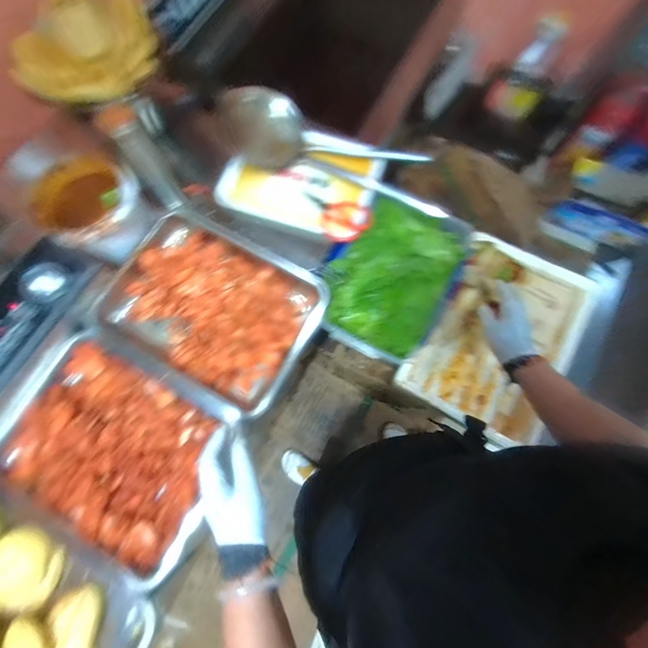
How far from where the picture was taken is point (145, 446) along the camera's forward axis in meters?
0.57

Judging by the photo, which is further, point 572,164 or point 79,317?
point 572,164

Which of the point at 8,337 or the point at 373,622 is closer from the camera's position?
the point at 373,622

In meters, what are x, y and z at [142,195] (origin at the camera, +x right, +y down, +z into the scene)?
(-0.379, -0.268, 0.660)

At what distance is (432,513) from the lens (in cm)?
29.7

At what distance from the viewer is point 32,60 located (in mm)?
696

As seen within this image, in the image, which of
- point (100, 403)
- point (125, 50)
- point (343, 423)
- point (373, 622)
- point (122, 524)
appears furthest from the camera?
point (343, 423)

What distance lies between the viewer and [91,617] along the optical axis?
1.731 feet

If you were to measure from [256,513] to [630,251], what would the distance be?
6.889 ft

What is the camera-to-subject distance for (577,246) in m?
1.64

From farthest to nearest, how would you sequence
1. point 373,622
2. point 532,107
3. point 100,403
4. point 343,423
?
1. point 532,107
2. point 343,423
3. point 100,403
4. point 373,622

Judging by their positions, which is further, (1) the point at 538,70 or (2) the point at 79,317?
(1) the point at 538,70

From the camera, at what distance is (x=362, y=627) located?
0.23 meters

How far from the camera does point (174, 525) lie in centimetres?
55.2

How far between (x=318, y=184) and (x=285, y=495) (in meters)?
1.25

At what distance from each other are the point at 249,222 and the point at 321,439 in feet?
3.51

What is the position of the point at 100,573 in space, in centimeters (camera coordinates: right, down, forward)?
(-37.6, 42.0, 53.4)

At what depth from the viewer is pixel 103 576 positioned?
21.09 inches

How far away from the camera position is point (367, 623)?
0.755 ft

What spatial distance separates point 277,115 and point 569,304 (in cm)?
85.9

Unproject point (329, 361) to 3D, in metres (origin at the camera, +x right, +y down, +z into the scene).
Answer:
(0.023, 0.168, 1.416)

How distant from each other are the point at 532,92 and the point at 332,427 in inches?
72.91

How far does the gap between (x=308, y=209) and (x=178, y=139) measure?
0.52 m
